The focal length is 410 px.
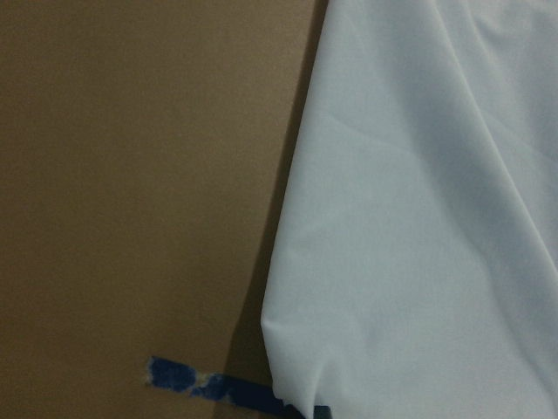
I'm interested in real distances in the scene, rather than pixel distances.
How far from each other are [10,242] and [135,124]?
58 mm

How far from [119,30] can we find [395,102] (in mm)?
131

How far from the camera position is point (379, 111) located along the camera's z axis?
20.2cm

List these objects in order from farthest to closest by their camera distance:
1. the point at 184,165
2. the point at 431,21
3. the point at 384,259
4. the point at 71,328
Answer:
the point at 431,21, the point at 384,259, the point at 184,165, the point at 71,328

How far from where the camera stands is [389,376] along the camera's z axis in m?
0.196

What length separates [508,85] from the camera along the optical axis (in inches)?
9.82

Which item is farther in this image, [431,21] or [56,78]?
[431,21]

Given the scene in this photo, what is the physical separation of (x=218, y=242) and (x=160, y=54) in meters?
0.076

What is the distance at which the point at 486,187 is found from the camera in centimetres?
22.6

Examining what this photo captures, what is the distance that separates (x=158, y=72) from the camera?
155mm

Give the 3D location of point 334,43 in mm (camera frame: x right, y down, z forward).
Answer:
(26, -79, 191)

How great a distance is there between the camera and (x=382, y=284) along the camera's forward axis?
19.8 cm

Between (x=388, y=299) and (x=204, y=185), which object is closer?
(x=204, y=185)

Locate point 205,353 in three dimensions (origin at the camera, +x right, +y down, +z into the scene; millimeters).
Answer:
(-29, 55, 159)

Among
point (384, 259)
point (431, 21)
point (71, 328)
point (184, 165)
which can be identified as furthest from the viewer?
point (431, 21)

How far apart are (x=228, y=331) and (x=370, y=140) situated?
0.365 ft

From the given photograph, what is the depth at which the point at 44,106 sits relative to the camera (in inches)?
5.40

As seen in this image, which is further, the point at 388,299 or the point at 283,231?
the point at 388,299

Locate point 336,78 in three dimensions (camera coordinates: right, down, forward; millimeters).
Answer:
(27, -63, 191)

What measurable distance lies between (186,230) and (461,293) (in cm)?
15.5

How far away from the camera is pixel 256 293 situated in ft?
0.557

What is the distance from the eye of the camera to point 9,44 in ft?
0.436

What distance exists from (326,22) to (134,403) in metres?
0.180
